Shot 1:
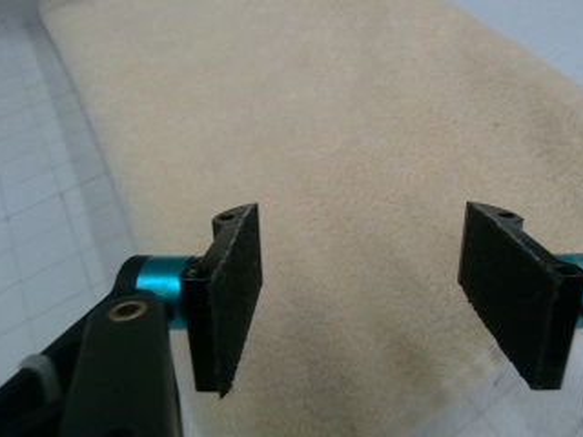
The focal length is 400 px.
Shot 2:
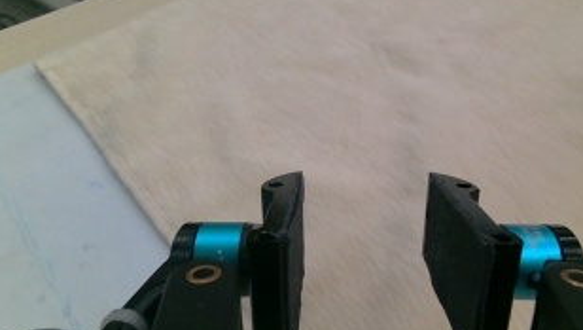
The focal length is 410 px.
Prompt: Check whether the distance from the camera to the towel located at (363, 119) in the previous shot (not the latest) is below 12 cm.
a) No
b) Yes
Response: a

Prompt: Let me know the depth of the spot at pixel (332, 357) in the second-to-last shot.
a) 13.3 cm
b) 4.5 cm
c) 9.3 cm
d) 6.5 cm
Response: a

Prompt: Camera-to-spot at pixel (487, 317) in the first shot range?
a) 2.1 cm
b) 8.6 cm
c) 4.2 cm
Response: b

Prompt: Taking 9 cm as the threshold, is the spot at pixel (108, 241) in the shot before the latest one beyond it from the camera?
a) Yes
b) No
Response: a

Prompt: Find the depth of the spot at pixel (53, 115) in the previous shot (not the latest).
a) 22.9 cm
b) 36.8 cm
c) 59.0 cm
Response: a

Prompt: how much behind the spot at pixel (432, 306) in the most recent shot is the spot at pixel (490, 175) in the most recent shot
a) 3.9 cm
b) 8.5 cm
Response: a

